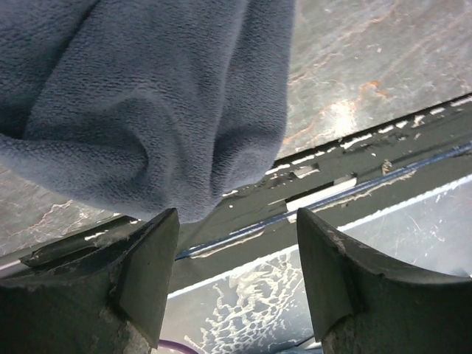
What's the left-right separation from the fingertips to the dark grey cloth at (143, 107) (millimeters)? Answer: To be in line with the dark grey cloth, the fingertips should slide 38 mm to the left.
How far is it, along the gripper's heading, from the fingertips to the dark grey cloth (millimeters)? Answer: Counting only the direction the gripper points, the dark grey cloth is ahead of the jaw tips by 17 mm.
